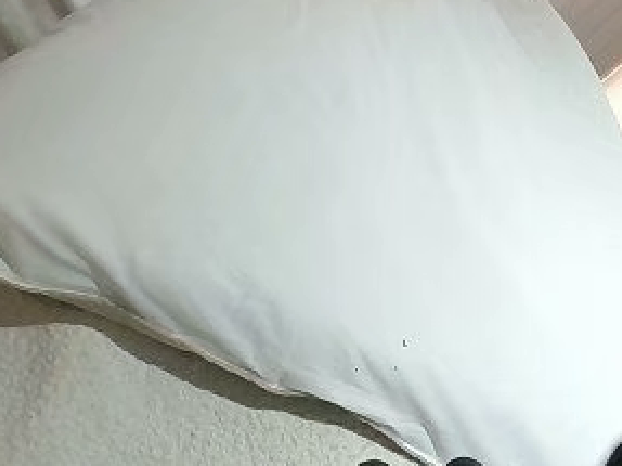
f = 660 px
Of pixel (x=302, y=456) and pixel (x=209, y=61), which has the smaller depth? Answer: pixel (x=302, y=456)
I'd like the distance from the camera to pixel (x=59, y=230). Give it in centimeters. Answer: around 42.1 centimeters
Taking 20 centimeters as the threshold, is pixel (x=339, y=415) beyond it from the camera? Write 1 for yes and 0 for no. Answer: 1
